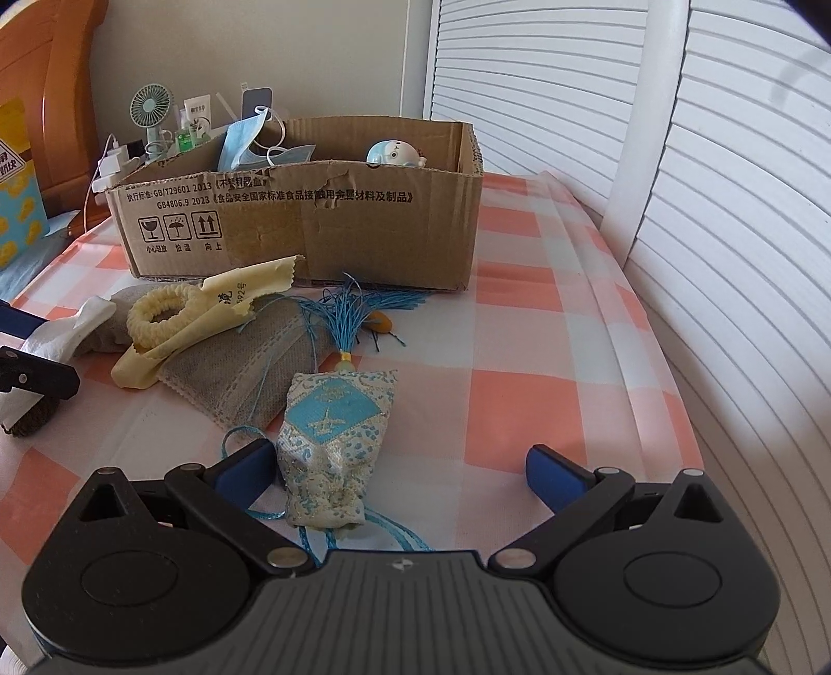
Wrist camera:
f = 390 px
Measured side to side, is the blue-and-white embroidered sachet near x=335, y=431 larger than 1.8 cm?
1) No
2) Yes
2
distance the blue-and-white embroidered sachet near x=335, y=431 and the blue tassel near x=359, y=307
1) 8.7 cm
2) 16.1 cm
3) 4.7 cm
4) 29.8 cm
1
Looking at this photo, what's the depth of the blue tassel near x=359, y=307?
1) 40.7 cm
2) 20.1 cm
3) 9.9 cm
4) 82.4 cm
2
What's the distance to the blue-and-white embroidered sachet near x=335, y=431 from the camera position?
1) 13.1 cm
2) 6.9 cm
1
